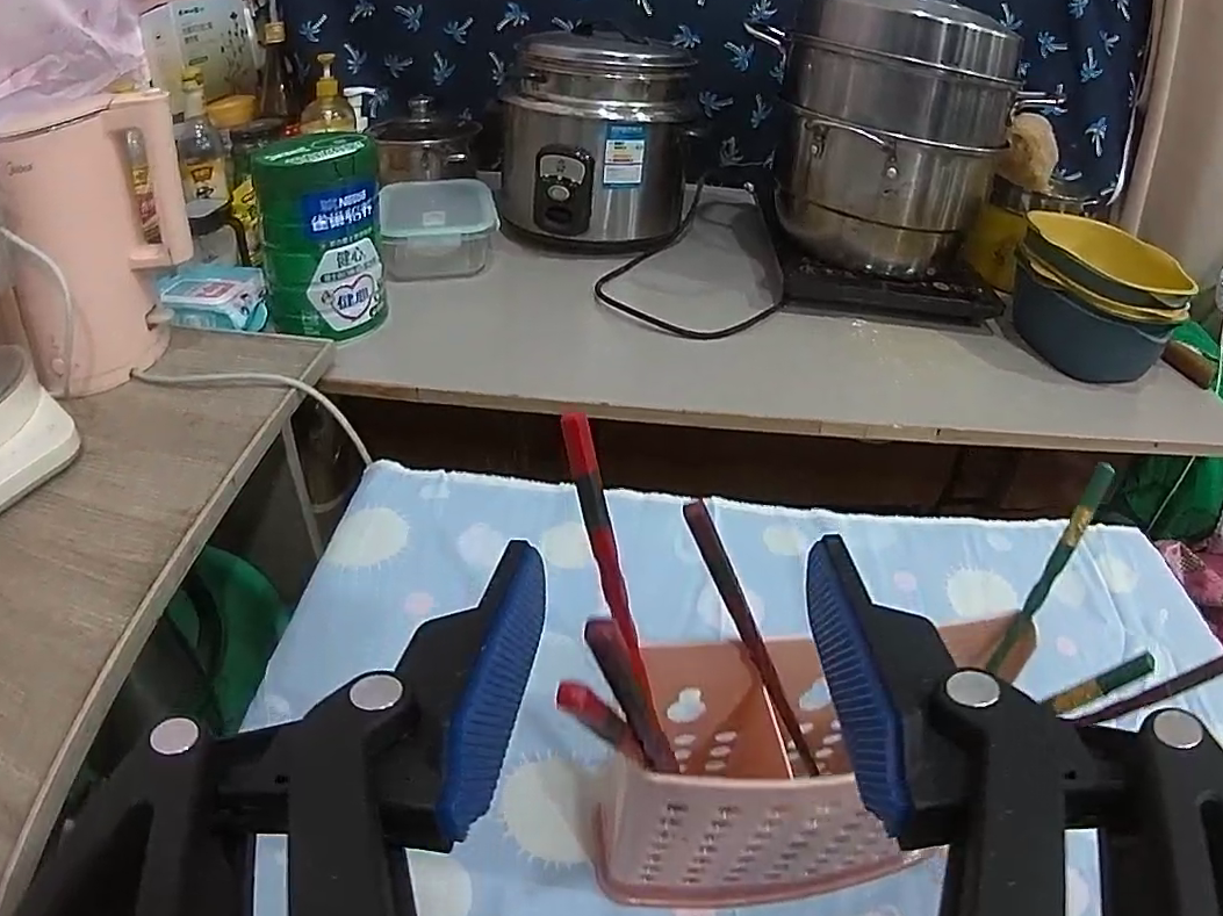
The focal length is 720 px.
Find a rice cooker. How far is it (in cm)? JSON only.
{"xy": [595, 152], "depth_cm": 80.5}
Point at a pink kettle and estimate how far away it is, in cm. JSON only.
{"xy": [92, 239], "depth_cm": 43.9}
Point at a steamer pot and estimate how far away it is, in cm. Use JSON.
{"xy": [894, 123], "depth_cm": 71.2}
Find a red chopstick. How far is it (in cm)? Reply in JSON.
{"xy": [595, 529], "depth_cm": 23.4}
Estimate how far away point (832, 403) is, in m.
0.65
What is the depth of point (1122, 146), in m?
0.95
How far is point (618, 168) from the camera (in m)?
0.82
